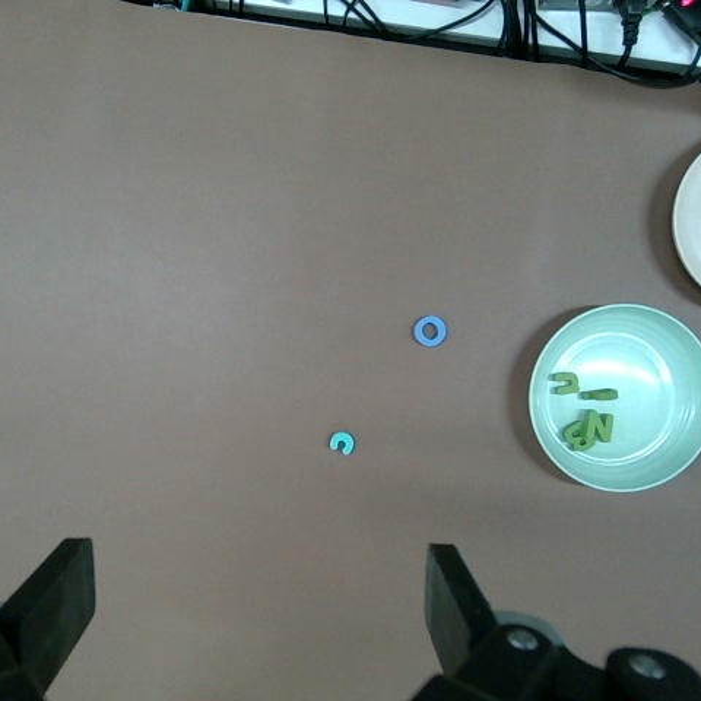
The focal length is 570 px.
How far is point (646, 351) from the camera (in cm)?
60.7
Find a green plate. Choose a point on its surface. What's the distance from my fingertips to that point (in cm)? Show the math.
Where the fingertips would meet: pixel (261, 570), depth ≈ 16.4 cm
Green plate: pixel (628, 349), depth ≈ 60.7 cm
Forward = object depth - fingertip depth = 60.7 - 16.4 = 44.3 cm
Right of the fingertips ≈ 36.9 cm
Down from the fingertips ≈ -7.0 cm
Distance = √(forward² + right² + down²) = √(44.3² + 36.9² + (-7.0)²) = 58.1 cm
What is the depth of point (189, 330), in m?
0.62
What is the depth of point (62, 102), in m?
0.62
